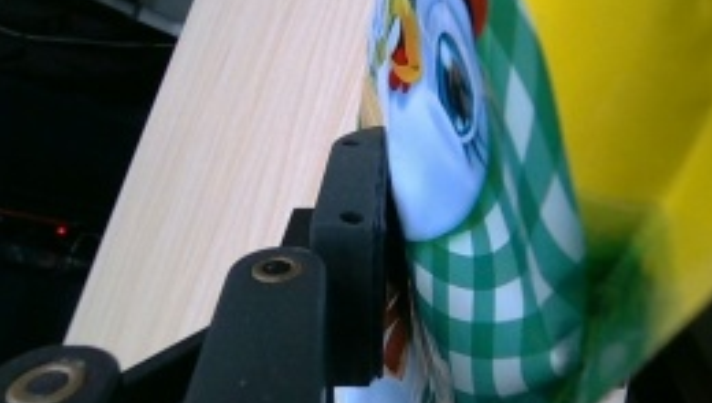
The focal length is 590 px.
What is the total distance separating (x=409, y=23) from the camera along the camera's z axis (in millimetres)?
79

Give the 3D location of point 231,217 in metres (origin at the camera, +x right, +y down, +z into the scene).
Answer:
(-0.069, 0.009, 0.344)

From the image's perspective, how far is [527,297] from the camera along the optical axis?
6.1 centimetres

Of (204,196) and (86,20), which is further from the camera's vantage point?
(86,20)

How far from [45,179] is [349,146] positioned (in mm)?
1909

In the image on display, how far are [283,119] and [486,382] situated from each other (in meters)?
0.271

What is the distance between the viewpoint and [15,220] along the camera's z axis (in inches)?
72.95

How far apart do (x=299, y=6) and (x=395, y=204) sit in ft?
0.917

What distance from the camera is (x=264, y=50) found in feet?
1.205

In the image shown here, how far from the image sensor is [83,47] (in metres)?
1.762

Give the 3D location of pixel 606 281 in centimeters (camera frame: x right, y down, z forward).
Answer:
(2.4, 0.8, 5.5)

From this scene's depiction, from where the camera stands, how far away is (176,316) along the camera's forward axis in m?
0.369

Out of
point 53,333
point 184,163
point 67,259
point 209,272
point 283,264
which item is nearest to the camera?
point 283,264

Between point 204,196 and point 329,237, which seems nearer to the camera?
point 329,237

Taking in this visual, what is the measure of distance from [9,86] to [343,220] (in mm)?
1777

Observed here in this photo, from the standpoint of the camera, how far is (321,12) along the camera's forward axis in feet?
1.058

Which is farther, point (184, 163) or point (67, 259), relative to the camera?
point (67, 259)

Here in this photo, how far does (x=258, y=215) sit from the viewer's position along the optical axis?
0.321 m

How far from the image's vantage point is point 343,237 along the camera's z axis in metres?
0.083

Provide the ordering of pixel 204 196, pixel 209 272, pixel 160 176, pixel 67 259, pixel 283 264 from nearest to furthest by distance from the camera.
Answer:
pixel 283 264, pixel 209 272, pixel 204 196, pixel 160 176, pixel 67 259

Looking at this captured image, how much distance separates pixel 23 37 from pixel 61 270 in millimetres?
655

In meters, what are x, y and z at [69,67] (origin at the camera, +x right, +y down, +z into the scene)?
(-0.826, -0.392, 1.790)

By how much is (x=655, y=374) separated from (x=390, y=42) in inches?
2.29
